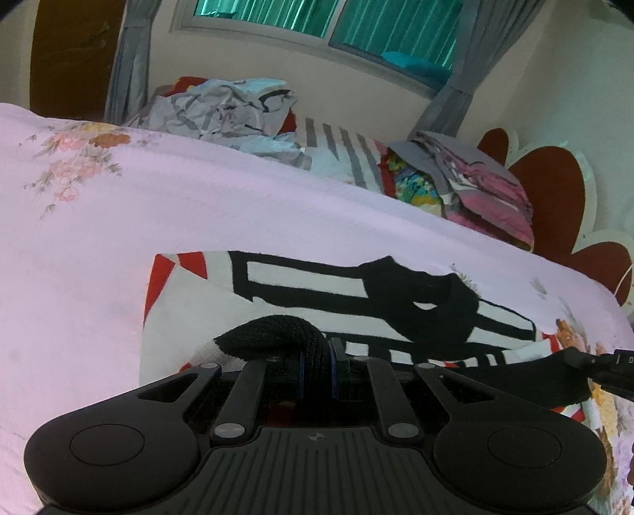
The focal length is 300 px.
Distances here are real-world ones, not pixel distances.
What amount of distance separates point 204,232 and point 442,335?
24.5cm

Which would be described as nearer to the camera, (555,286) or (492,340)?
(492,340)

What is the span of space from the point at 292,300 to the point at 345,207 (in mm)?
168

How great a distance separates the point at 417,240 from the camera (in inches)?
14.62

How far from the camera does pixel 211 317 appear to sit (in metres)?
0.191

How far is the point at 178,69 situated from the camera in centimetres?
120.9

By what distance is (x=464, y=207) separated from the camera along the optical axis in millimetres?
871

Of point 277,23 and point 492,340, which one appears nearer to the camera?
point 492,340

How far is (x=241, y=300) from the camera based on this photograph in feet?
0.687

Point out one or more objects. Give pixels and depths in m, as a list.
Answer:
- small white garment (317, 293): 0.249 m
- pink floral bed cover (198, 206): 0.276 m
- red headboard (554, 186): 1.013 m

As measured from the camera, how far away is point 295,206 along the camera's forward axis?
0.326 metres

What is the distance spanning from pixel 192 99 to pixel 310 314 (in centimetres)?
102.7

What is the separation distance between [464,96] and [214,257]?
1823 mm

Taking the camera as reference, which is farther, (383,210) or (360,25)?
(360,25)

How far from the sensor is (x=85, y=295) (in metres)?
0.169

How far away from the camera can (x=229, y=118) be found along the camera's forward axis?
97.9 cm

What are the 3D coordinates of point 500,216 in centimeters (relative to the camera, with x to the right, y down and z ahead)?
(63.5, -20.4, 87.6)

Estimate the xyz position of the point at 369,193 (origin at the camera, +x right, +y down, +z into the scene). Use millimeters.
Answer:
(75, -121, 423)
